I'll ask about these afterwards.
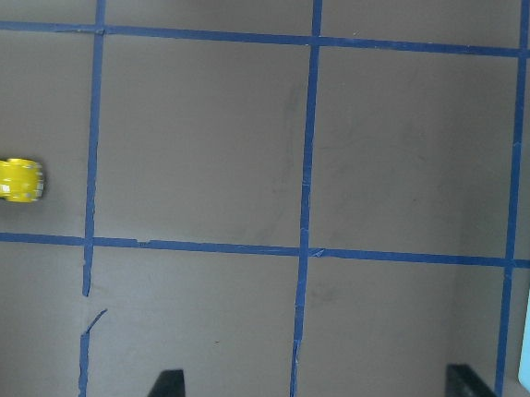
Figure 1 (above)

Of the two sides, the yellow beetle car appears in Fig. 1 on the left.
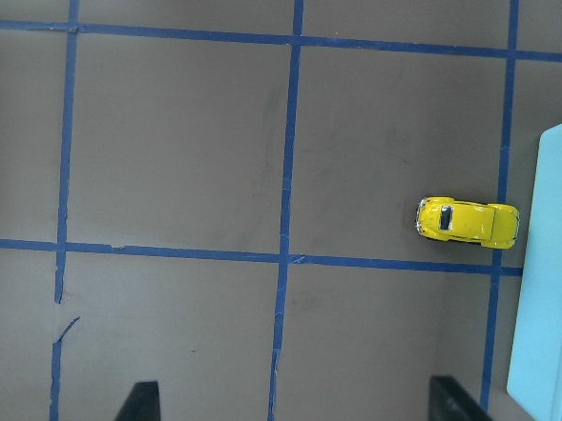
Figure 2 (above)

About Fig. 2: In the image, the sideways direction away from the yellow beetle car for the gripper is left.
